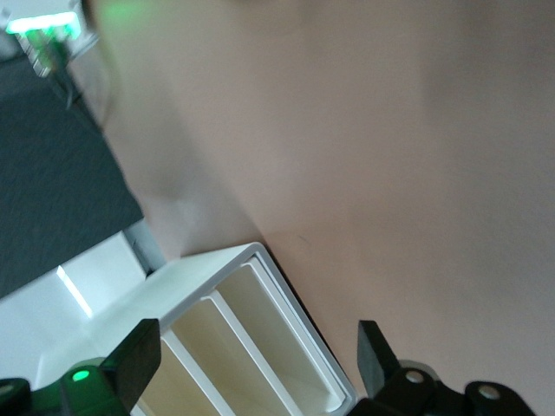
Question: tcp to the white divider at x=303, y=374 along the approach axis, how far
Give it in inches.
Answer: 13.4 inches.

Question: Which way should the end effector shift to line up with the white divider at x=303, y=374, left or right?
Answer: Right.

